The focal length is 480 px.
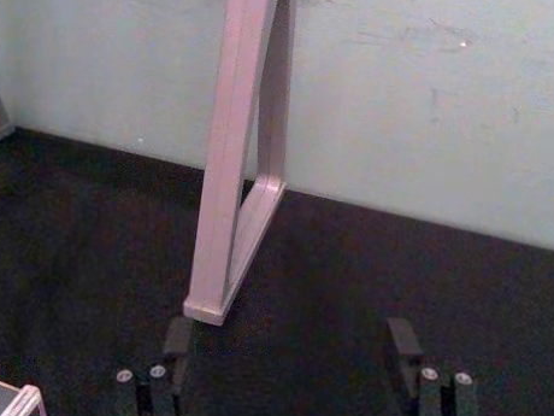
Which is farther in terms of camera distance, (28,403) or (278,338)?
(278,338)

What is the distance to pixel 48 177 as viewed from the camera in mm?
407

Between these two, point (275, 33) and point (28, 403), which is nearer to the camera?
point (28, 403)

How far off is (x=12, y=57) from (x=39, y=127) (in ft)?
0.236

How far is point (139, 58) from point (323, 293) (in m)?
0.258

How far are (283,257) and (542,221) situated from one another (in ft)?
0.739

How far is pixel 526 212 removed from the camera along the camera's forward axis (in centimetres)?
40.2

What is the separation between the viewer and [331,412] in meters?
0.261

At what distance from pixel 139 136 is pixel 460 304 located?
31.8 centimetres

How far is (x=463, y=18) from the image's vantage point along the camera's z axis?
0.336 metres

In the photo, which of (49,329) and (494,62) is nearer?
(49,329)

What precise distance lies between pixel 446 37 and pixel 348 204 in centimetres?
15.9

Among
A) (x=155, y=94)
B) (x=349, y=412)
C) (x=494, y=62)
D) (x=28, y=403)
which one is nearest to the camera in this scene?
(x=28, y=403)

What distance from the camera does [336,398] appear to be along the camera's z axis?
0.268m

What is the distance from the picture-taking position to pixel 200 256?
0.285 metres

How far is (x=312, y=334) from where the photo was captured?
0.990 ft

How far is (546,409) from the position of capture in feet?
0.911

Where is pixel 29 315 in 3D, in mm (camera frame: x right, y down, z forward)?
(-152, 66, 290)

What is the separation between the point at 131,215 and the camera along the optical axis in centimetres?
37.9

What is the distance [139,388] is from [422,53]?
312mm

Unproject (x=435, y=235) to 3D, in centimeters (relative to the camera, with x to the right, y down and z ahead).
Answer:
(13.2, 2.3, 40.0)

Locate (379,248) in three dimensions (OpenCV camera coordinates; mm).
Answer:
(81, 32, 378)

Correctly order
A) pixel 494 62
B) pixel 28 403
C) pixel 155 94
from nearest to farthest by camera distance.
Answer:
pixel 28 403
pixel 494 62
pixel 155 94
